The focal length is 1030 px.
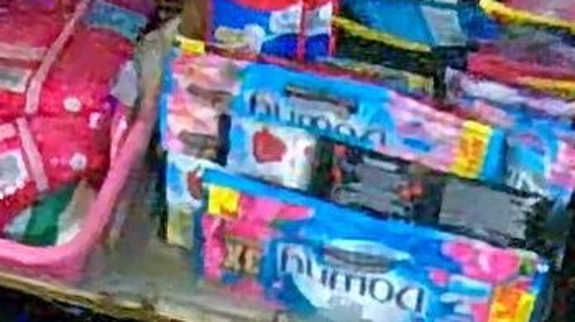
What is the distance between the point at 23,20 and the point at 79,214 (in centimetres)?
17.2

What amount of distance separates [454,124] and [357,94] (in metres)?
0.070

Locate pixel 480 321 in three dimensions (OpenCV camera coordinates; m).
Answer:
(0.128, 0.107, 0.679)

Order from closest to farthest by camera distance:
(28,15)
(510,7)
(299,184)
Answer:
(510,7), (299,184), (28,15)

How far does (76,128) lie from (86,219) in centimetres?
7.8

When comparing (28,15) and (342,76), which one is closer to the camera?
(342,76)

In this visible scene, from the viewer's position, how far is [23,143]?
77.3 cm

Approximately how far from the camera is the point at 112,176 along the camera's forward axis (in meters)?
0.767

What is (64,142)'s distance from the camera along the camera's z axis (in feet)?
2.568

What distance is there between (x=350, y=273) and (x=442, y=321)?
0.230 ft

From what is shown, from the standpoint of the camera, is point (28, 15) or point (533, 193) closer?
point (533, 193)

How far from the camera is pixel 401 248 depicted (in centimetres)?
67.9

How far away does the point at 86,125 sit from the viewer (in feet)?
2.609

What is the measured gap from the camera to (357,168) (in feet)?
2.331

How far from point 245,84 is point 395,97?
0.107 meters

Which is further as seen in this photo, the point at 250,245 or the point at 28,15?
the point at 28,15

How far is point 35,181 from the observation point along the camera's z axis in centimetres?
76.5

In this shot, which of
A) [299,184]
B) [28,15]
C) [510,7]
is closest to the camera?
[510,7]

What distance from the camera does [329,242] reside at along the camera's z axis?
68.5 cm

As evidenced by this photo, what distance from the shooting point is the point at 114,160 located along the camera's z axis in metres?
0.770

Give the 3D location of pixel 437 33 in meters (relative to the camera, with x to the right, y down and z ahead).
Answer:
(0.101, -0.086, 0.692)

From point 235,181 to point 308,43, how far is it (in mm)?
111

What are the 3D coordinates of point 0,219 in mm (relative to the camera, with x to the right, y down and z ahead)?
(-207, 42, 758)
